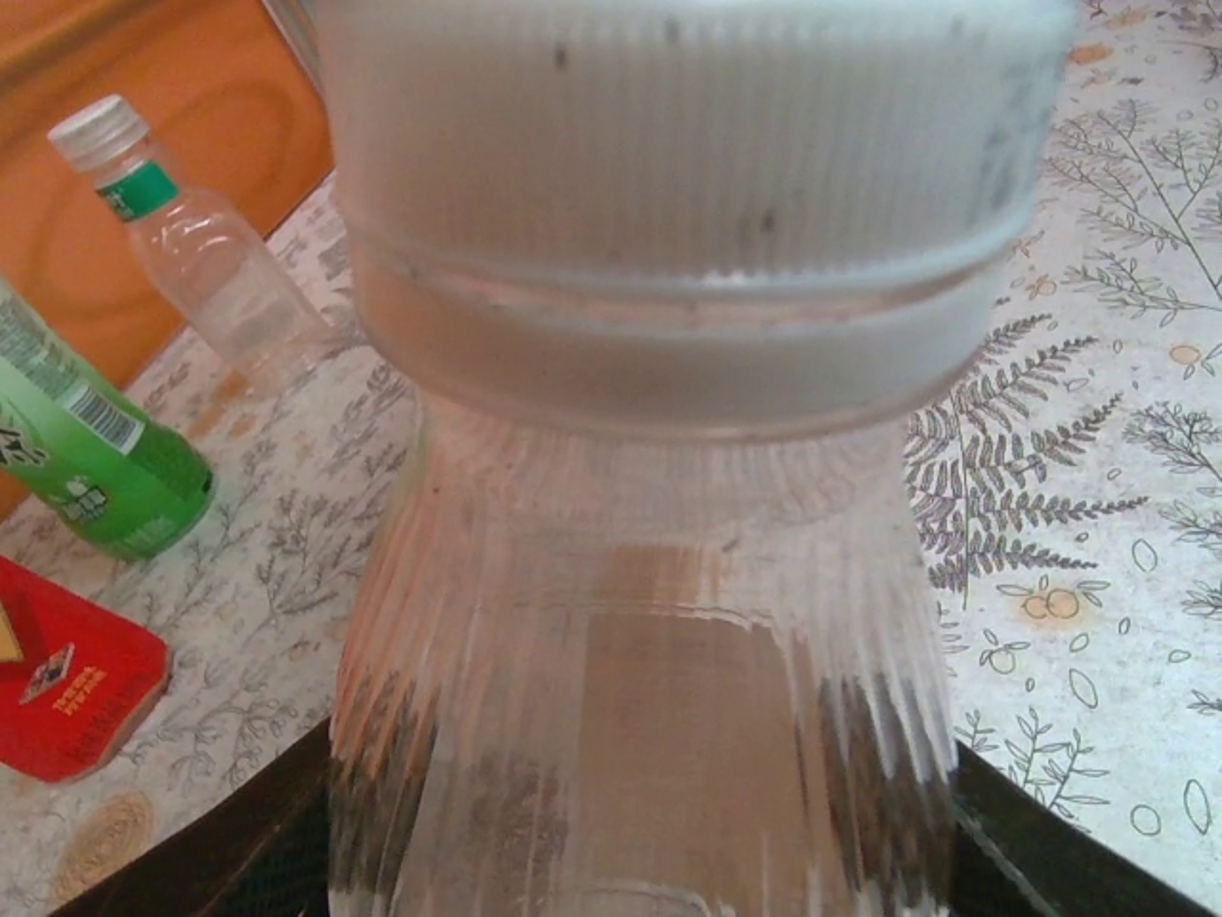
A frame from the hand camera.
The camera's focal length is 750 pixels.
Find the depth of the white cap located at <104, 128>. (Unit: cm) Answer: 34.9 centimeters or so.
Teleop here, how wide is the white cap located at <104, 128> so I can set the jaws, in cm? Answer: The white cap located at <104, 128>: about 2.7 centimeters.
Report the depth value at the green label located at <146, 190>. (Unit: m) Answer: Its depth is about 0.367 meters.
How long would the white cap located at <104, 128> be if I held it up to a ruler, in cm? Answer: Around 4.0 centimeters long.
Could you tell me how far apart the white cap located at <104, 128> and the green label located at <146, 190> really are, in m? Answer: ~0.030 meters
